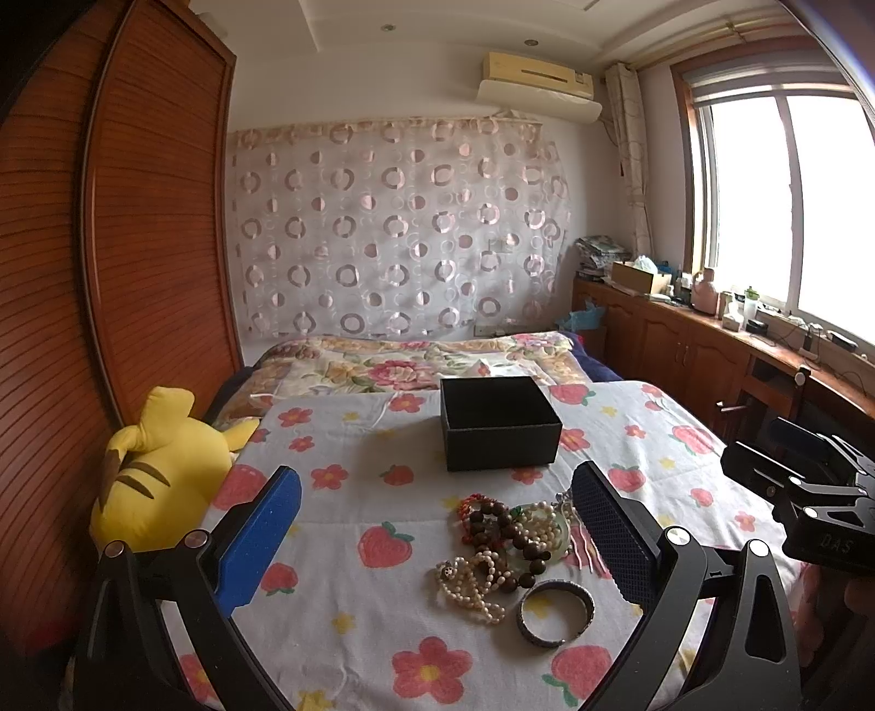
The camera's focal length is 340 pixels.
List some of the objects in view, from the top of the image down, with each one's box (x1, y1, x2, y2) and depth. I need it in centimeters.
- cardboard box: [610, 262, 671, 294]; 169.6 cm
- pink bottle: [692, 268, 719, 316]; 131.0 cm
- blue plastic bag: [556, 300, 605, 332]; 190.4 cm
- floral blanket: [215, 332, 591, 428]; 124.3 cm
- black open box: [440, 376, 562, 471]; 46.1 cm
- floral blanket: [203, 381, 808, 711]; 20.2 cm
- brown bead bracelet: [459, 494, 552, 593]; 28.8 cm
- white pearl necklace: [514, 501, 564, 553]; 27.0 cm
- white pearl necklace: [436, 551, 511, 624]; 23.2 cm
- dark bangle bracelet: [517, 579, 594, 649]; 20.8 cm

